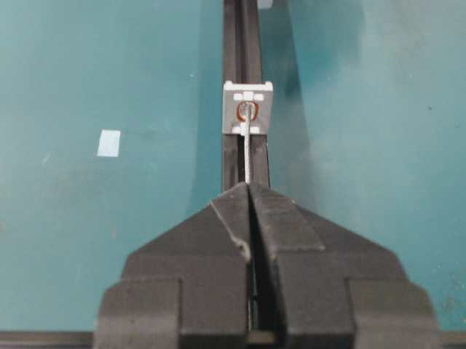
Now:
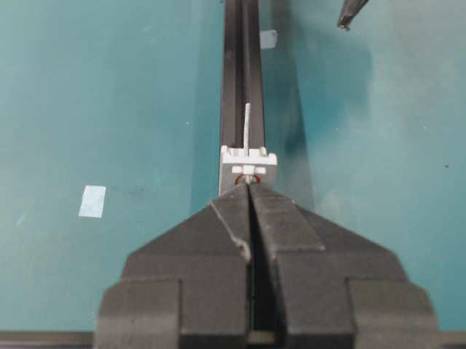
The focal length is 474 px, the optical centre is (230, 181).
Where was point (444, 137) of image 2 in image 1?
[428, 81]
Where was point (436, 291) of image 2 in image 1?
[417, 214]
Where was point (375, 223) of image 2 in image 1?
[363, 157]
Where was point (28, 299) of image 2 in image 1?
[57, 226]
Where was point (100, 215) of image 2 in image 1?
[116, 155]
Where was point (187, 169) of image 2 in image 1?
[192, 113]
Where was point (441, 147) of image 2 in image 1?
[425, 90]
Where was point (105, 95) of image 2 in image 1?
[115, 50]
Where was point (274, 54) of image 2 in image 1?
[271, 12]
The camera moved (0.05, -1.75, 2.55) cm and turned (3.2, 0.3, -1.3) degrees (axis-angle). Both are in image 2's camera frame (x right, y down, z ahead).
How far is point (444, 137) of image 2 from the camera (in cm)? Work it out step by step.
Same point in image 1: (428, 81)
Lens distortion: small
With the camera's turn undone = (428, 81) rotated by (-3.2, -0.3, 1.3) degrees = (425, 113)
Disparity in y = 113 - 137 = -24 px
Pixels from centre = 113 - 181 = -68 px
Depth = (focal length × move down - pixels from centre × move ahead) / disparity = (474 × (-1.75) - (-68) × 2.55) / (-24) = (-829.5 - (-173.4)) / (-24) = -656.1 / (-24) = 27.3 cm
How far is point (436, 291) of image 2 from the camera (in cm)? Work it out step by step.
Same point in image 1: (417, 214)
Lens distortion: small
With the camera's turn undone = (417, 214) rotated by (-3.2, -0.3, 1.3) degrees = (414, 245)
Disparity in y = 245 - 291 = -46 px
Pixels from centre = 245 - 181 = 64 px
Depth = (focal length × move down - pixels from centre × move ahead) / disparity = (474 × (-1.75) - 64 × 2.55) / (-46) = (-829.5 - 163.2) / (-46) = -992.7 / (-46) = 21.6 cm
